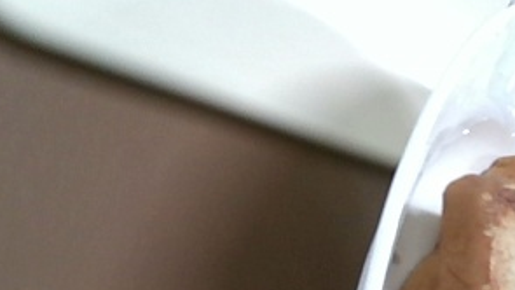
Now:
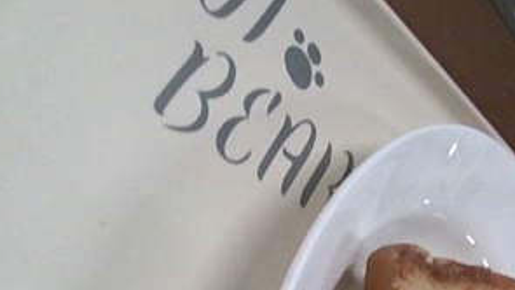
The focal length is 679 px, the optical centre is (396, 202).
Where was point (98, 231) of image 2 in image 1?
out of view
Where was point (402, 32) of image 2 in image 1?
out of view
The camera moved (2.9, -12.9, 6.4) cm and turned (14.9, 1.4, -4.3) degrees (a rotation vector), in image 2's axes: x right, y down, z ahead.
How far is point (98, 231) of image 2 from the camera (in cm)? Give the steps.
Match in image 1: out of view, so can't triangulate
Estimated depth: about 16.3 cm
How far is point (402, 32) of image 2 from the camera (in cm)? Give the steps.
Match in image 1: out of view, so can't triangulate
Estimated depth: about 26.1 cm
